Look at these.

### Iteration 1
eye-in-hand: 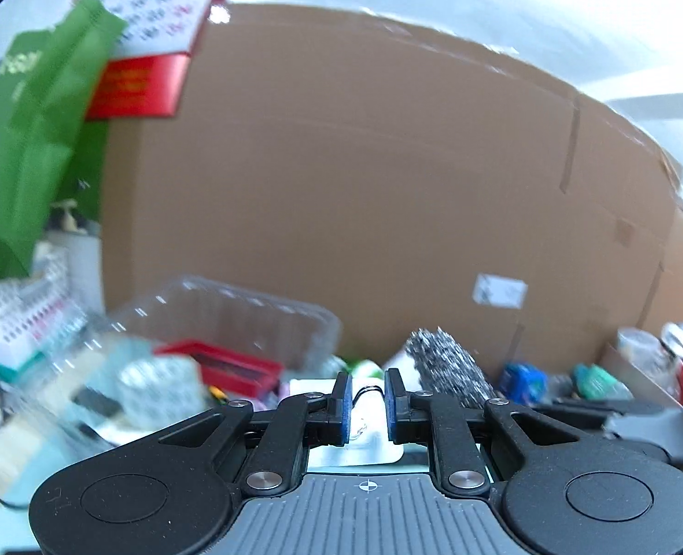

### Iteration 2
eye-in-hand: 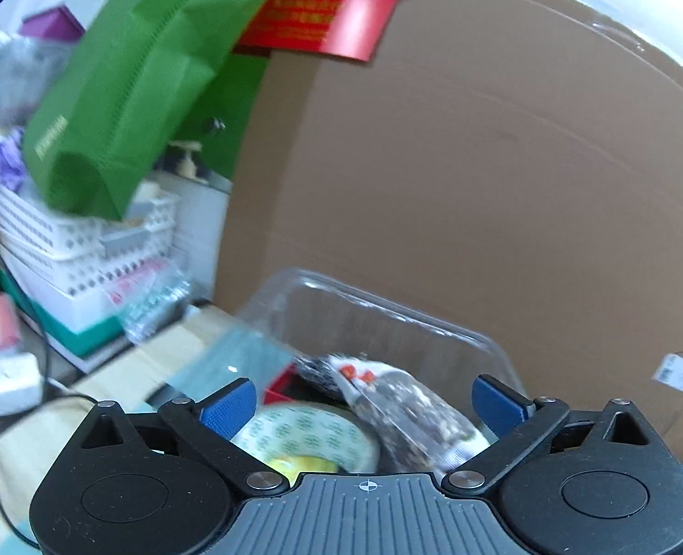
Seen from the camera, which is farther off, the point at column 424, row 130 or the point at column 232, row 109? the point at column 232, row 109
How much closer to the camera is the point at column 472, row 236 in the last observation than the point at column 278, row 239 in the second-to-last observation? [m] 0.125 m
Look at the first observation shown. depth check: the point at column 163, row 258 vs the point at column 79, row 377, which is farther the point at column 163, row 258
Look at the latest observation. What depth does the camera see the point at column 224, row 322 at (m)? 0.416 m
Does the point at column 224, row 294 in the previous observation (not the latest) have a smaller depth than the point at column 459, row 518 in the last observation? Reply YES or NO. NO
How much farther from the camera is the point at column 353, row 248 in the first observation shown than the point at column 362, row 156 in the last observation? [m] 0.116 m
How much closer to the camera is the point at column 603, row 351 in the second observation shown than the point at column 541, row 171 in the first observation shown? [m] 0.121 m
